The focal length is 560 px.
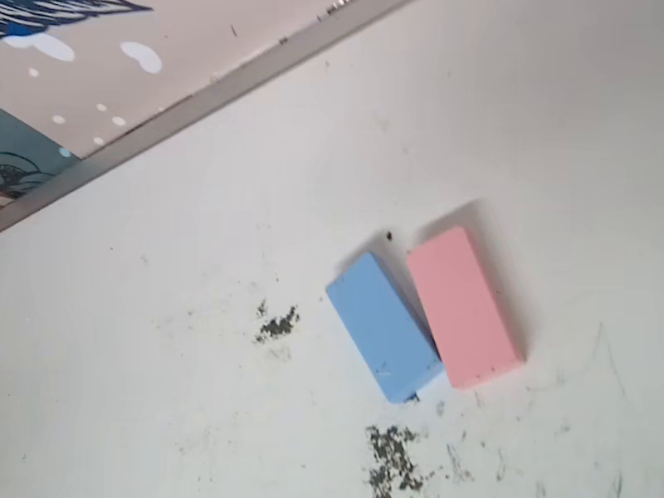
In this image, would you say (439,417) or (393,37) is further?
(393,37)

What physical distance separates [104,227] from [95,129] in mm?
84

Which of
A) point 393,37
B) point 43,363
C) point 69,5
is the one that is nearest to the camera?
point 393,37

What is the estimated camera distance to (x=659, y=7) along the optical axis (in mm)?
240

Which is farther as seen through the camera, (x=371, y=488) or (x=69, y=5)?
(x=69, y=5)

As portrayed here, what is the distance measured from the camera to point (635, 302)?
216mm

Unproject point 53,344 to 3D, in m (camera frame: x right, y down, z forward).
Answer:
(-0.192, 0.062, 0.381)

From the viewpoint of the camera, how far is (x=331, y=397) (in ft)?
0.883

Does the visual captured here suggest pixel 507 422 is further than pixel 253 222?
No

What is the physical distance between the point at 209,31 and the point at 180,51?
0.083ft

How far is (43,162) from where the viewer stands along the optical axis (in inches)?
17.70

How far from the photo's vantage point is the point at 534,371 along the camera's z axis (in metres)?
0.227

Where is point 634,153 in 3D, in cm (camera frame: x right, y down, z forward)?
(12.2, -3.5, 22.9)

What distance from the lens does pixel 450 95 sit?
278mm

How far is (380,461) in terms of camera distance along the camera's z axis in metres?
0.249

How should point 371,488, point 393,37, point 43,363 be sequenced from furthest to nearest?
point 43,363
point 393,37
point 371,488

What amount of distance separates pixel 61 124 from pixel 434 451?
349mm

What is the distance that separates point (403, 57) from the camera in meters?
0.297

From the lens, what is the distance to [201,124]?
14.20 inches

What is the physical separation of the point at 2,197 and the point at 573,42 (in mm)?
457

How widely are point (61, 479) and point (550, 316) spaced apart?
1.002 feet

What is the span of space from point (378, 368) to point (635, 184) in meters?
0.126

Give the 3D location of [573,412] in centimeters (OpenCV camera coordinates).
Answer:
(9.4, 6.0, 21.7)
